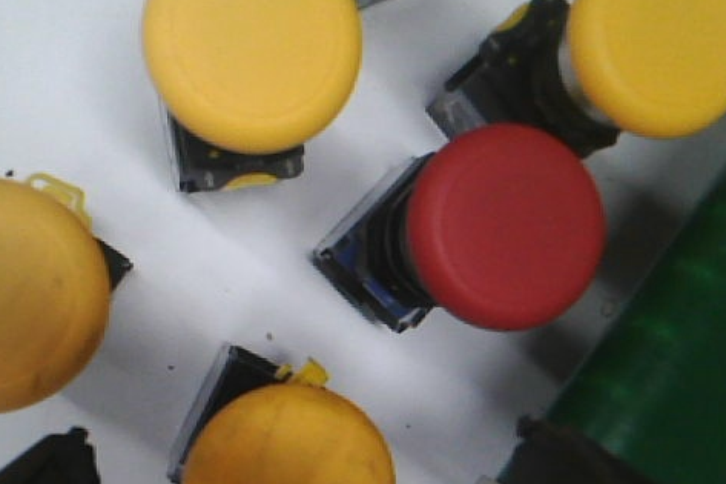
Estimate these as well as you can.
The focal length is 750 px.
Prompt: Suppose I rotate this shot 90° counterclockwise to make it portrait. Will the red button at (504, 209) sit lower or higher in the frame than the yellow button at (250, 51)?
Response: higher

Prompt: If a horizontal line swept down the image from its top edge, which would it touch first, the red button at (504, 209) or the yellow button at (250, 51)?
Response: the yellow button

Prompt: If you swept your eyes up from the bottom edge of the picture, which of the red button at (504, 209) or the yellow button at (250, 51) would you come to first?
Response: the red button

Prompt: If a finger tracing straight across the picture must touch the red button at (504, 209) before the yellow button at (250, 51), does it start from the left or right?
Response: right

